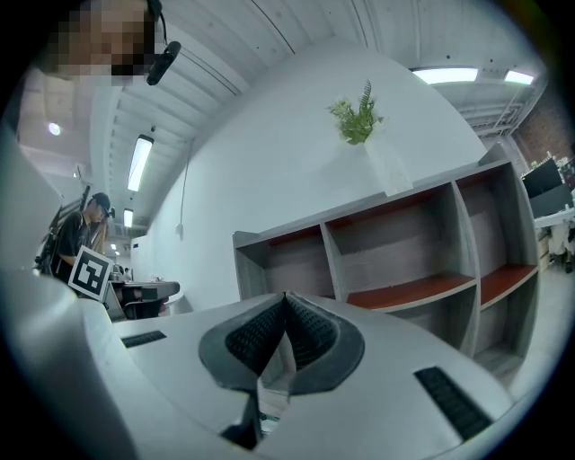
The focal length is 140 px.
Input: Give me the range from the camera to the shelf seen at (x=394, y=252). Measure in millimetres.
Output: It's 316 millimetres away.
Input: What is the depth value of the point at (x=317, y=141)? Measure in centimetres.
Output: The camera is 48.7 centimetres from the point at (x=317, y=141).
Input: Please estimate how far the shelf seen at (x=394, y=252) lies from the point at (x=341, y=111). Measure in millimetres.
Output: Roughly 410 millimetres in a straight line.
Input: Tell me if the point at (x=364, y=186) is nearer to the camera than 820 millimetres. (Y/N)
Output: Y.
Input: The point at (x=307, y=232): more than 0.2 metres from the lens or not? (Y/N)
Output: Y.
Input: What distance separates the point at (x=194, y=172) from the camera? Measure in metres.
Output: Estimated at 1.118 metres.
